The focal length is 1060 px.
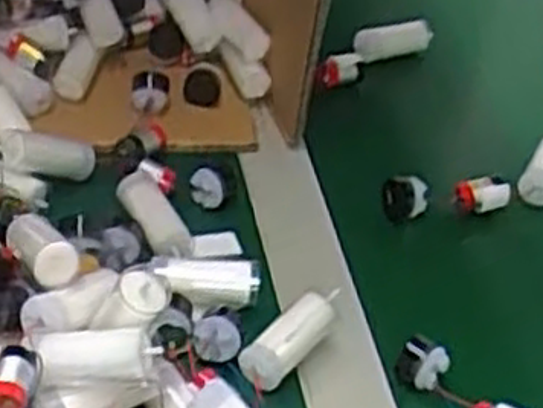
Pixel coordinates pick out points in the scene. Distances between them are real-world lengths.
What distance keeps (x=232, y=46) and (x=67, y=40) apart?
9.9cm

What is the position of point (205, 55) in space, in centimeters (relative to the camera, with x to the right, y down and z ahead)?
(-3.9, -8.8, 62.8)

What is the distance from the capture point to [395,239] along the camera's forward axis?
583 mm

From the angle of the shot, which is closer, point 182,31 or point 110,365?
point 110,365

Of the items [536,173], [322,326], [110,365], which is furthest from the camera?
[536,173]

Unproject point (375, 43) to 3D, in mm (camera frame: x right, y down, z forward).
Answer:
(68, -105, 706)

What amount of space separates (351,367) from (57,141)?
0.190 metres

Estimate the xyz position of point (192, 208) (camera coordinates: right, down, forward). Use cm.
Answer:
(-4.1, 0.2, 55.4)

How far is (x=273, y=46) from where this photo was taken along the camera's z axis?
625 millimetres

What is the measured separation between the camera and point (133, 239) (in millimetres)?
504

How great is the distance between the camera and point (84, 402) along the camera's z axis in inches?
15.97

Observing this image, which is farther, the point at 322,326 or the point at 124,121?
the point at 124,121

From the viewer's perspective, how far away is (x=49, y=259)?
1.394 ft

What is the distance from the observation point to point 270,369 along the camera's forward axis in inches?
18.25

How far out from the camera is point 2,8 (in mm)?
594

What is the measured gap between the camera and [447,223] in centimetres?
59.3

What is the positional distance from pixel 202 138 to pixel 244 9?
0.104 metres

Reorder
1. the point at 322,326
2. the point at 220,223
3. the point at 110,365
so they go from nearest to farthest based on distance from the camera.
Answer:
the point at 110,365, the point at 322,326, the point at 220,223

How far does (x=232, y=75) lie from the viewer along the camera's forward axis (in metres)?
0.632

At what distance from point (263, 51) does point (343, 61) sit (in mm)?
66

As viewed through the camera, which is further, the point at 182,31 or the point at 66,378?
the point at 182,31

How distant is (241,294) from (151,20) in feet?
0.728

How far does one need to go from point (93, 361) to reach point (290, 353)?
0.105 meters
